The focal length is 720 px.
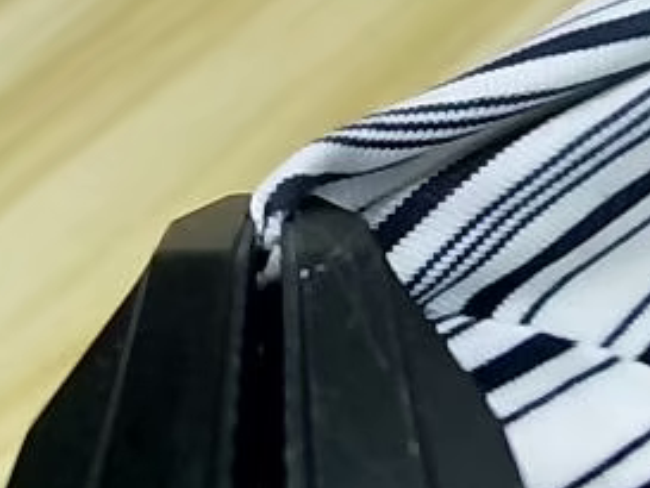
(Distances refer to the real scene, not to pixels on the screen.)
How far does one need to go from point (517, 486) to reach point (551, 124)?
0.170 feet

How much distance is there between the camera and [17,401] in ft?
1.079

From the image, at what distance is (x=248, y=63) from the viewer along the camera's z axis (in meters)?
0.415

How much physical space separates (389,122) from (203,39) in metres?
0.381

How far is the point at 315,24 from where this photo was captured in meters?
0.414

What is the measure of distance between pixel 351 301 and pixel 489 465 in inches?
0.75

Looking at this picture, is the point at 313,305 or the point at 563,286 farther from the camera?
the point at 563,286

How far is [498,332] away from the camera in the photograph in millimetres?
101

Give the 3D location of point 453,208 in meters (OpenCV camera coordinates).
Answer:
(0.017, -0.005, 0.096)

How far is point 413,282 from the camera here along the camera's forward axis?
9.8 centimetres

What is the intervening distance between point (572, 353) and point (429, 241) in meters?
0.025

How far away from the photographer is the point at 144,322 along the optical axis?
0.067 meters

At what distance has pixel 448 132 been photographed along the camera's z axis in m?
0.094

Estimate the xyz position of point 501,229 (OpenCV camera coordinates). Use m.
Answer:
(0.023, -0.002, 0.097)

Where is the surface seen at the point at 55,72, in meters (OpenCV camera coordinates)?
(-0.188, -0.120, 0.487)

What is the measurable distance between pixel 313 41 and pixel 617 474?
1.129 feet

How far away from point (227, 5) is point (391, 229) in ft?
1.312

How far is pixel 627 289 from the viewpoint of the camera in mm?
103

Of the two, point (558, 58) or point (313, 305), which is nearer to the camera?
point (313, 305)

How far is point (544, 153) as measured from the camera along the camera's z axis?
95 mm
